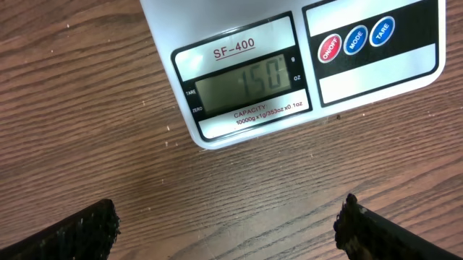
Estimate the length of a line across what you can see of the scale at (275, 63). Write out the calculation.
Physical size ≈ 15.5 cm
Opposite edges: (166, 74), (439, 74)
Size in the image = 439 - 166 = 273 px
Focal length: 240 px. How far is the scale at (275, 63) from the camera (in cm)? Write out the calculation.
Distance = focal length × physical size / size in the image = 240 × 15.5 / 273 = 13.6 cm
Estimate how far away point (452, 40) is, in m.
0.144
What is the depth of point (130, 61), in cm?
14.9
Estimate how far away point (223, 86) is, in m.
0.134
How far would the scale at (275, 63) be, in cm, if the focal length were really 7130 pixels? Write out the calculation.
Distance = focal length × physical size / size in the image = 7130 × 15.5 / 273 = 404.8 cm
